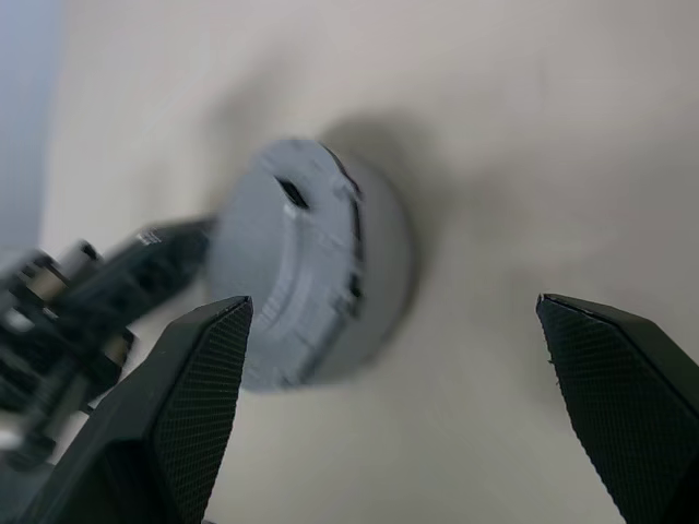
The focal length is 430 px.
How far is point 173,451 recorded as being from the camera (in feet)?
0.200

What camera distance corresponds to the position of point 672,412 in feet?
0.198

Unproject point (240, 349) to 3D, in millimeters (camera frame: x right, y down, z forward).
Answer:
(-23, 19, 95)

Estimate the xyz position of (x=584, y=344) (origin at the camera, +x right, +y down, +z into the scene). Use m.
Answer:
(0.046, 0.016, 0.082)

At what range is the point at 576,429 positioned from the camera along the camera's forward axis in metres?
0.087

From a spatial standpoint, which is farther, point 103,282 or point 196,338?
point 103,282

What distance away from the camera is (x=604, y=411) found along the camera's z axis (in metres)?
0.075

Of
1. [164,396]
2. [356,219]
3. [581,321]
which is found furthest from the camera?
[356,219]

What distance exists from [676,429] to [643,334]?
0.017m

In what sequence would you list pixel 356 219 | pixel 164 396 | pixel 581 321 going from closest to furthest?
pixel 164 396 < pixel 581 321 < pixel 356 219

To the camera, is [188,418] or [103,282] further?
[103,282]

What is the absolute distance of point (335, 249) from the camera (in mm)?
124

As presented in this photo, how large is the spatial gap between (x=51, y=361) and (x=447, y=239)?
15.5cm

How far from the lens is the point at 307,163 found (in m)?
0.138

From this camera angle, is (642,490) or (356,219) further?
(356,219)

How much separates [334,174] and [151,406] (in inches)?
3.45

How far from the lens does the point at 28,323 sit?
160 millimetres

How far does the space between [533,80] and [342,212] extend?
7.2cm

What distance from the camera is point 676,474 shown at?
0.061 metres

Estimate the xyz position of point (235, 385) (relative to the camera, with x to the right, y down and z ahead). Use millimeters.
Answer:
(-23, 26, 90)

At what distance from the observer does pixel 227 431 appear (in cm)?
8.5

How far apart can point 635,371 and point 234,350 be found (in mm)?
72
